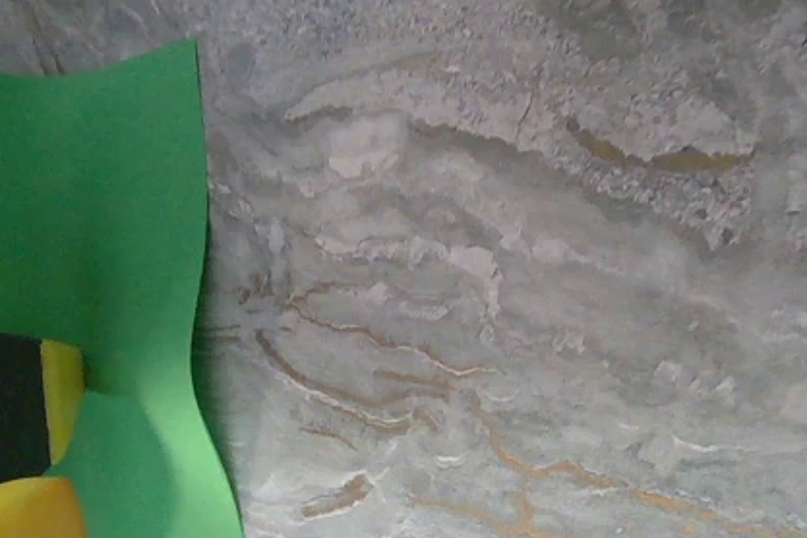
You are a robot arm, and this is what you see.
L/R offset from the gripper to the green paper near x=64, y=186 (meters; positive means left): 0.13
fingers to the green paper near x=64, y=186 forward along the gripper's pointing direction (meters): 0.16
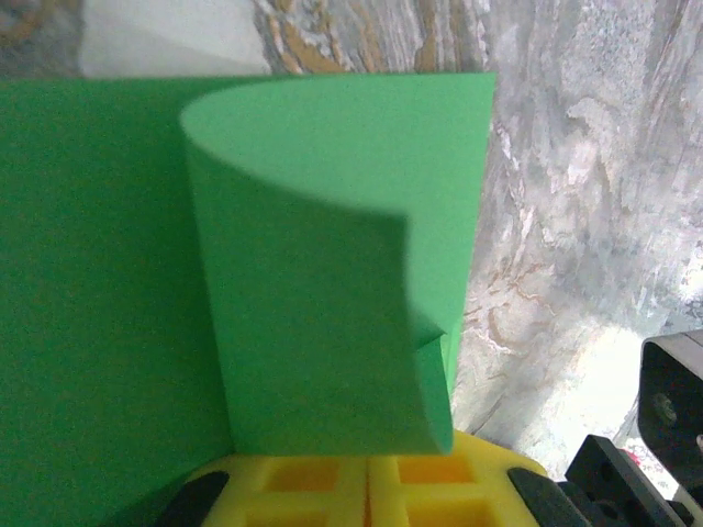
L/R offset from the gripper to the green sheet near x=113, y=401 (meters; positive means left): 0.03
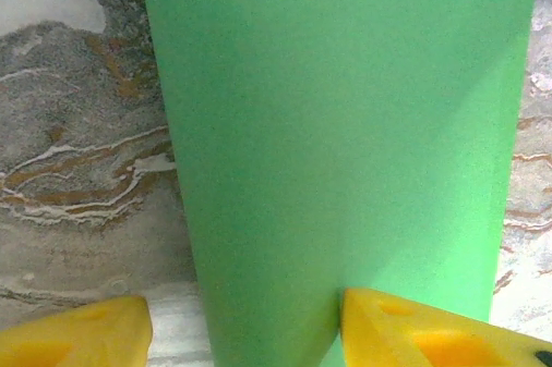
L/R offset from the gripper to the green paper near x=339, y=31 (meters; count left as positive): -0.02
